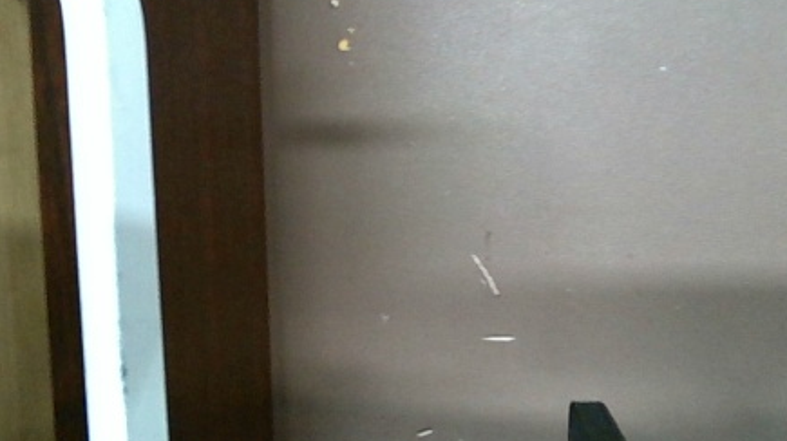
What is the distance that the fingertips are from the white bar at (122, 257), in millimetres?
About 74 mm
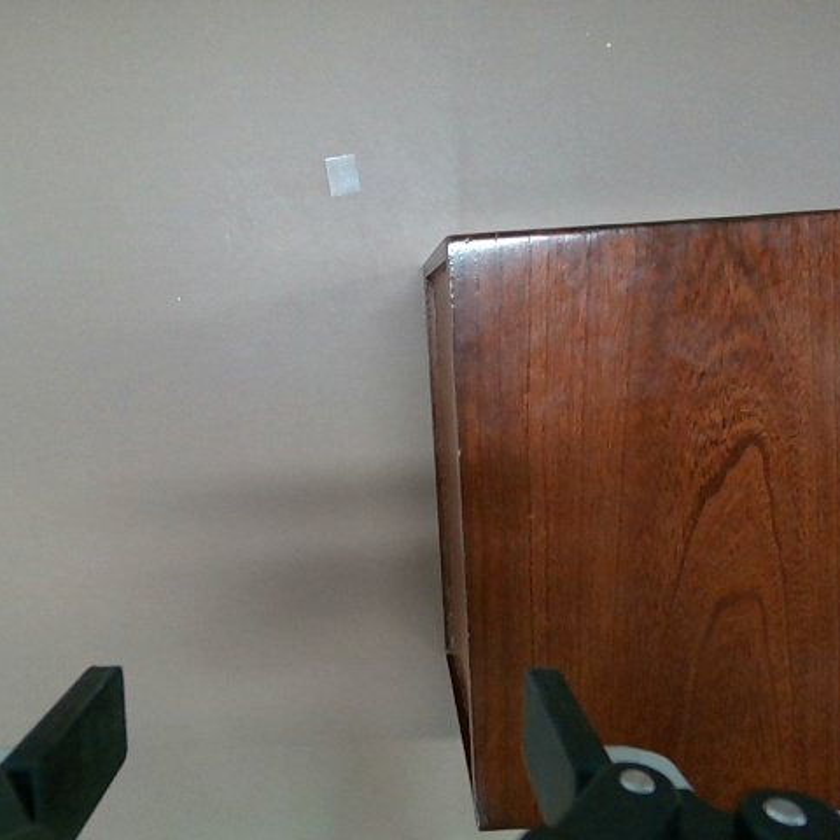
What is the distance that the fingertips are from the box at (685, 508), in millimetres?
About 273 mm
